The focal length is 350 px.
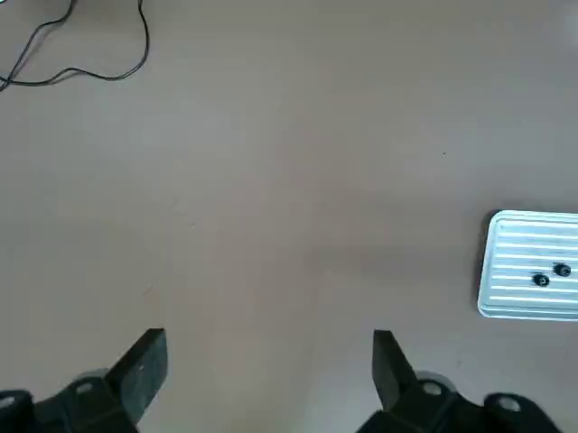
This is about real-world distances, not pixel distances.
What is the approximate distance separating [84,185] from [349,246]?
0.472m

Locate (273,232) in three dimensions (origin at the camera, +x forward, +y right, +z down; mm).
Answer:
(617, -30, 19)

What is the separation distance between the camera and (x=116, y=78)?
0.573 metres

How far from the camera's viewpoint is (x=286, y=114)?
0.585m

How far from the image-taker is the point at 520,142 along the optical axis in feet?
1.956

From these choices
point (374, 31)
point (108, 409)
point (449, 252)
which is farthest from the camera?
point (449, 252)

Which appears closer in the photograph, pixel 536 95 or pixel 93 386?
pixel 93 386

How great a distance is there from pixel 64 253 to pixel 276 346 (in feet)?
1.371

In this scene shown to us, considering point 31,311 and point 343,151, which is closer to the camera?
point 343,151

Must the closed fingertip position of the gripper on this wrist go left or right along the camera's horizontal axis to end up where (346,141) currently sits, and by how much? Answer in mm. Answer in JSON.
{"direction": "right", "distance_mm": 103}

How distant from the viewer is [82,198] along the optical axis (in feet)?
1.981

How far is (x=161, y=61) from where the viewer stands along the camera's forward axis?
0.570 m

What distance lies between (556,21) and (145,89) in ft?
2.229

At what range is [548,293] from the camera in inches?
24.89

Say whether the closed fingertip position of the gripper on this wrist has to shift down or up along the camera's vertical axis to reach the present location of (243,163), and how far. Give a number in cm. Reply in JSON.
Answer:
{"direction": "up", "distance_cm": 14.9}

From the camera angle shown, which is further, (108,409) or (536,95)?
(536,95)

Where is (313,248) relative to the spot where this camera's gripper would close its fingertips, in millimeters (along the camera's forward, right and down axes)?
(466, 49, -3)

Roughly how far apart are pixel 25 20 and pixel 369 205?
0.636 m

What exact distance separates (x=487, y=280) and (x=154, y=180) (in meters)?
0.612

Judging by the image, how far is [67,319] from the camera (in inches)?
25.15

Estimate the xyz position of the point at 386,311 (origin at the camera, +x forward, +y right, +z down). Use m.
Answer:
(0.642, 0.177, 0.166)

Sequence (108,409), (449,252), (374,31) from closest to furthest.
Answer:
1. (108,409)
2. (374,31)
3. (449,252)

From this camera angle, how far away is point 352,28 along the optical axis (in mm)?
564

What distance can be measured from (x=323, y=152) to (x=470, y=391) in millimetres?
536

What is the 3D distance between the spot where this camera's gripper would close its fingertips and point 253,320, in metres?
0.508

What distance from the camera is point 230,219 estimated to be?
24.12 inches

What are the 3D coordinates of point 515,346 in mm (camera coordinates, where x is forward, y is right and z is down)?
(657, 425, 238)
